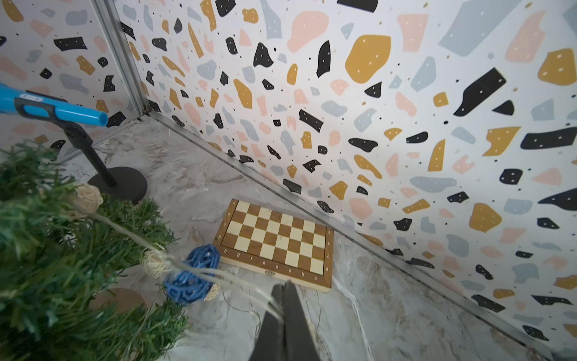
How long do you think the chessboard is?
[A] 23.6 cm [B] 11.4 cm
[A]
check: width of the chessboard < 6.8 cm?
[A] No [B] Yes
[A]
